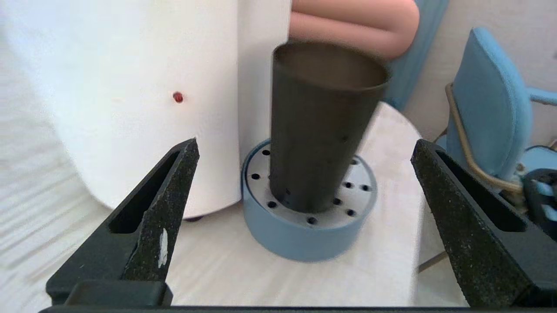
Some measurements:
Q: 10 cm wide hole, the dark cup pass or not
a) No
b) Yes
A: b
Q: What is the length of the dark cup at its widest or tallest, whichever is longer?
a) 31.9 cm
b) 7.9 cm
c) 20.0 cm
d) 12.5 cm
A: d
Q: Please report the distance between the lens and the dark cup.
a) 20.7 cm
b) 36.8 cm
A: a
